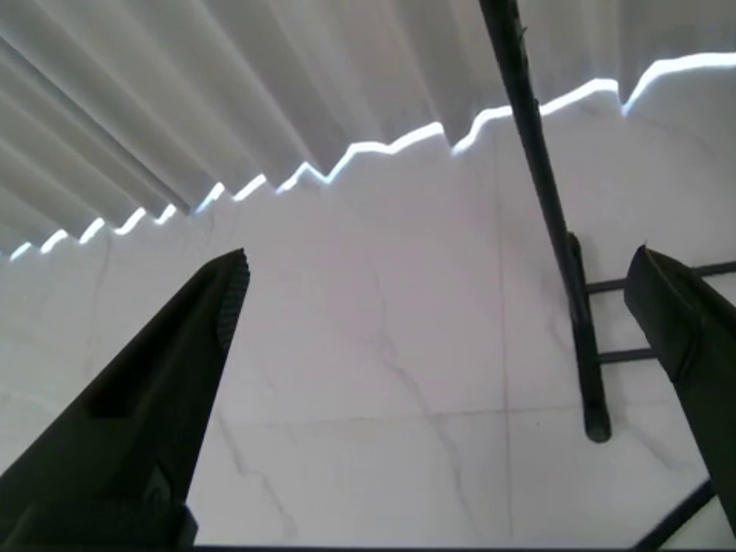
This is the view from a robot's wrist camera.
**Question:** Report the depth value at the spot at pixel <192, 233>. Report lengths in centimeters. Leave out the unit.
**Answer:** 159.7

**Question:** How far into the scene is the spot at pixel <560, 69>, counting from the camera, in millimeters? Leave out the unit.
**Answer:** 1166

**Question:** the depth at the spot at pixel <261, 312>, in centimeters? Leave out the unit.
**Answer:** 127.7

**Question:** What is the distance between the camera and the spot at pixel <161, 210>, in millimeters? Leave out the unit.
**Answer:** 1688

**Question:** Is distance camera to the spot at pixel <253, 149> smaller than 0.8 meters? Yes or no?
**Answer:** No

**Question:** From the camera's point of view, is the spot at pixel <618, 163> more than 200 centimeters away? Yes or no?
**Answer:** No

